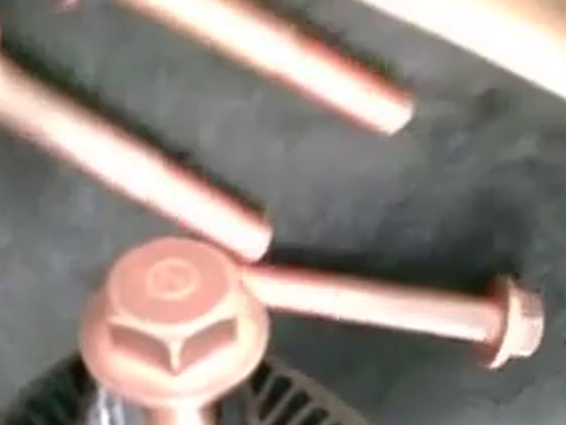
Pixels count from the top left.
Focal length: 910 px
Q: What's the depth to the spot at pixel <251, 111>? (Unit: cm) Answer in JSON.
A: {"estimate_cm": 16.7}
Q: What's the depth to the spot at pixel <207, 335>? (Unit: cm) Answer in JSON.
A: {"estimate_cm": 10.7}
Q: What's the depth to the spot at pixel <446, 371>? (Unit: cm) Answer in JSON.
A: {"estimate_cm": 19.5}
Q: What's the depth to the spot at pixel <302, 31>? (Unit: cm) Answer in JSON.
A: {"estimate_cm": 16.1}
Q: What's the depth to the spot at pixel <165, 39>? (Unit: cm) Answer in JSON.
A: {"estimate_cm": 16.0}
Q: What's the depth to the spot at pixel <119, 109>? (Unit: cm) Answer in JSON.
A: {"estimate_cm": 16.7}
